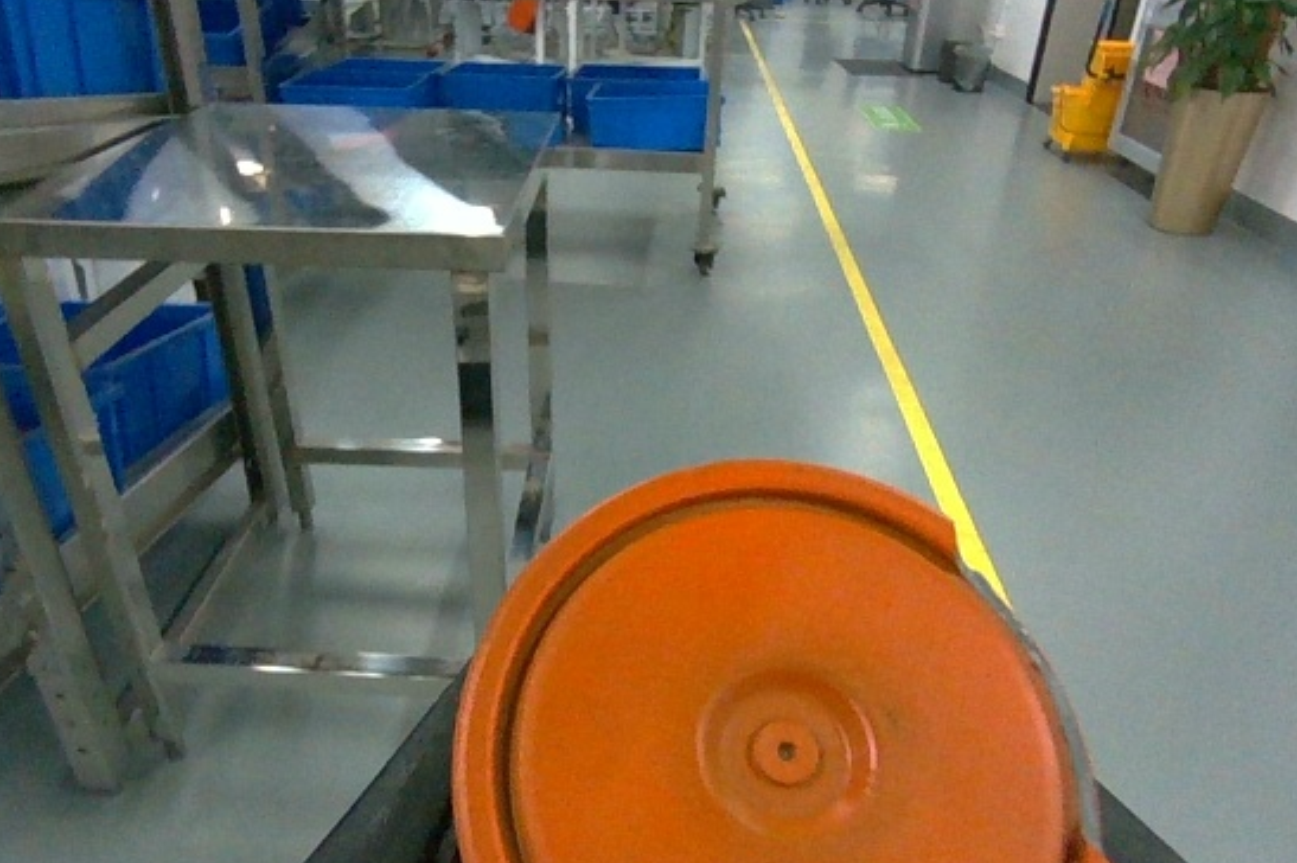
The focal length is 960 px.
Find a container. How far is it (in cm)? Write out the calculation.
Pixel: (767, 752)
Edges: (456, 734), (1077, 734)
Apparent span = 1077 - 456 = 621 px
Actual span ≈ 4.6 cm
Distance from the camera = focal length × actual span / apparent span = 960 × 4.6 / 621 = 7.1 cm
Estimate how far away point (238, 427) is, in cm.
169.9
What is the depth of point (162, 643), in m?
1.263
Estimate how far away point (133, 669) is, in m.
1.242
